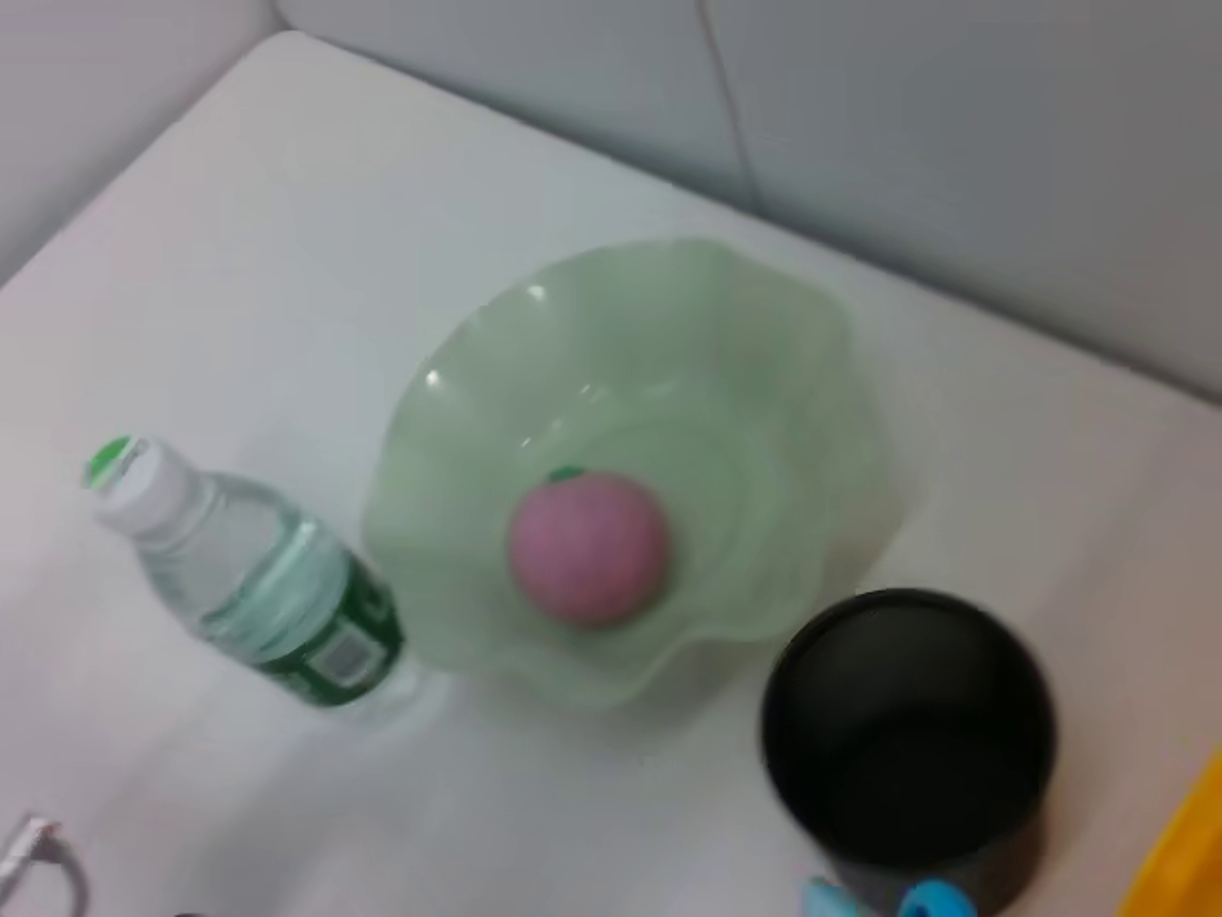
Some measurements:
the upright bottle est. width (centimeters): 5.9
